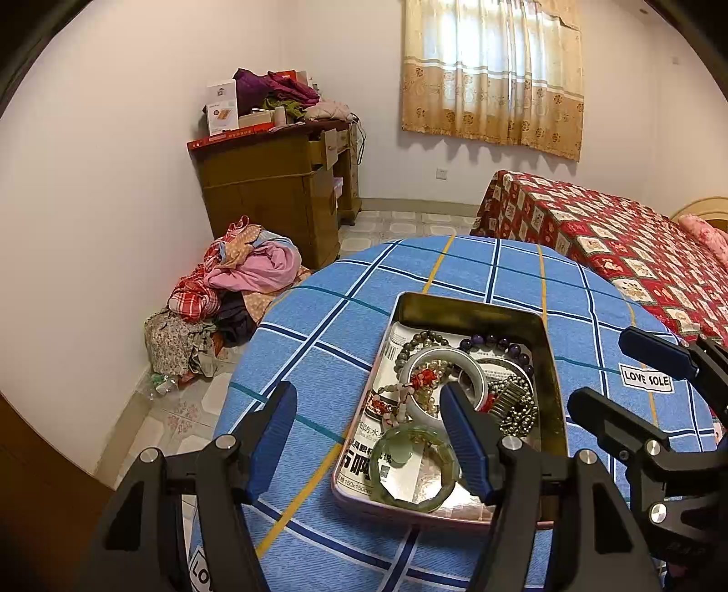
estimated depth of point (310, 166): 1002 millimeters
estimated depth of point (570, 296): 319 millimeters
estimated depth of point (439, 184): 2041 millimeters
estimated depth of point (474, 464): 72 millimeters
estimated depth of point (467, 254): 404 millimeters
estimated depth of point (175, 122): 768 millimeters
